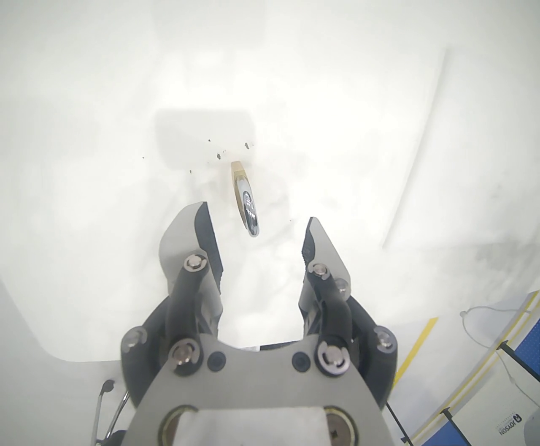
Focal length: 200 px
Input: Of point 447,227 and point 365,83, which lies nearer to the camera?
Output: point 365,83
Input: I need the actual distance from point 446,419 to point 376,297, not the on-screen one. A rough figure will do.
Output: about 4424 mm
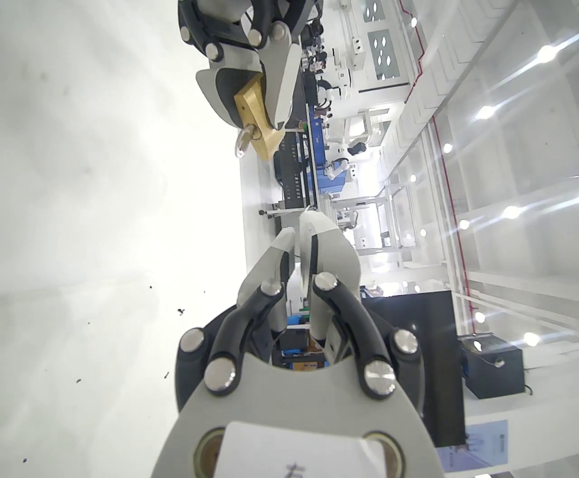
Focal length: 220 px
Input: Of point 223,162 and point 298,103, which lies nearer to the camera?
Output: point 223,162
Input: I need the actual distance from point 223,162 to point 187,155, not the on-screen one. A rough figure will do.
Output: about 112 mm
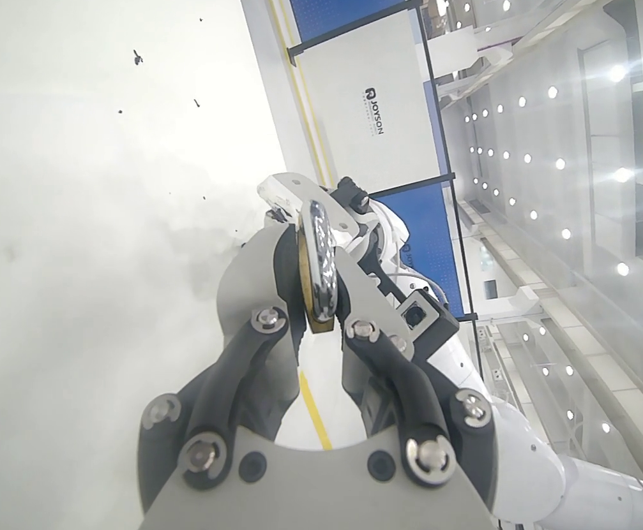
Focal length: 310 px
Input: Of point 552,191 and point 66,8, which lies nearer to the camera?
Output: point 66,8
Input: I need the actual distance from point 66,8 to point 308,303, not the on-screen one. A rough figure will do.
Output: about 250 mm
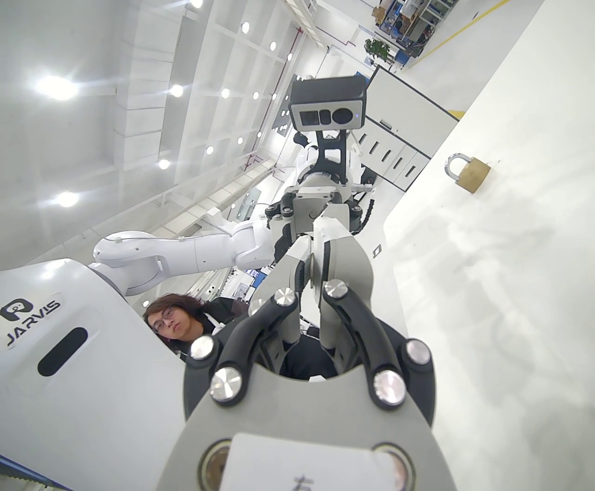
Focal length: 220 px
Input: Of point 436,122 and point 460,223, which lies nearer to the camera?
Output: point 460,223
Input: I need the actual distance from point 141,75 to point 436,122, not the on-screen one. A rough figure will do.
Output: about 3765 mm
